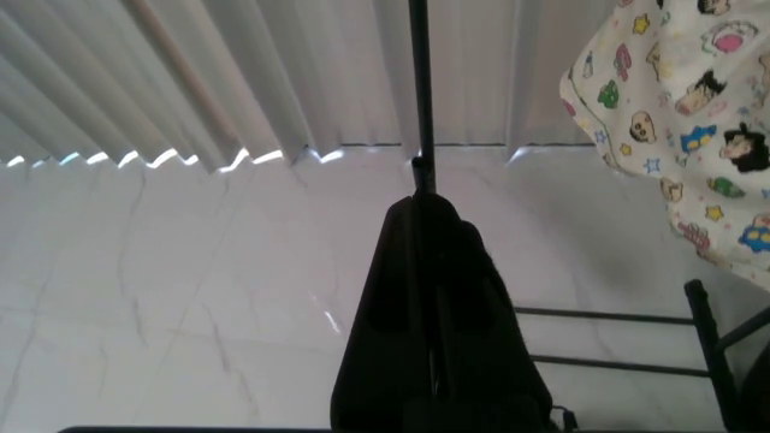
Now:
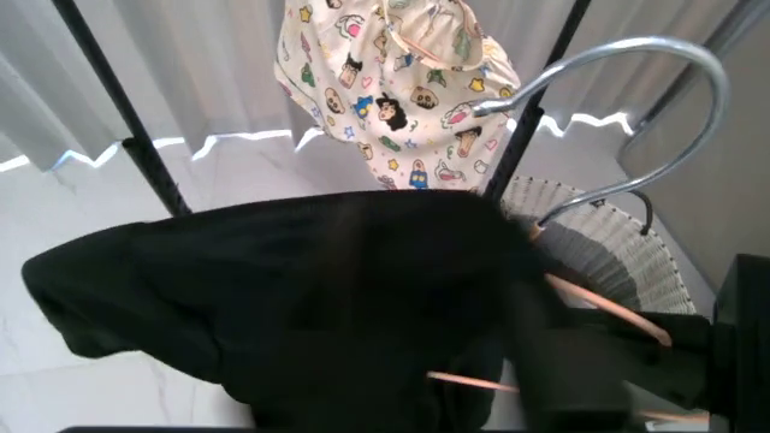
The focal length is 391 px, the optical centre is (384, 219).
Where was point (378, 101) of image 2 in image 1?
[727, 134]
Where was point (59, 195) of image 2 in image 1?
[295, 188]
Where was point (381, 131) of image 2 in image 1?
[720, 171]
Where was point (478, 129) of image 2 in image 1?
out of view
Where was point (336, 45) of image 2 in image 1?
[687, 61]
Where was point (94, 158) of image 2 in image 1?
[321, 158]
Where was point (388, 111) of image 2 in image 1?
[738, 147]
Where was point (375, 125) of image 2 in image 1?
[710, 163]
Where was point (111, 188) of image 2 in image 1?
[334, 187]
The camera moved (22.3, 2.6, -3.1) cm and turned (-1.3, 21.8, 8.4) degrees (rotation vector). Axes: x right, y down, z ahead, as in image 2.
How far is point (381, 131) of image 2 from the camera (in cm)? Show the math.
Match in image 1: (720, 171)
Lens distortion: small
Without the rotation = (720, 171) rotated by (1.3, -21.8, -8.4) degrees = (510, 143)
Parallax in x = 510 - 381 = 129 px
Pixels from centre = 510 - 384 = 126 px
Depth = (focal length * move right - pixels from centre * move ahead) / parallax = (391 * 22.3 - 126 * (-3.1)) / 129 = (8719.3 - (-390.6)) / 129 = 9109.9 / 129 = 70.6 cm
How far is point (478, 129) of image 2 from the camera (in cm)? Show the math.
Match in image 1: out of view, so can't triangulate
Depth by eye ≈ 58.7 cm
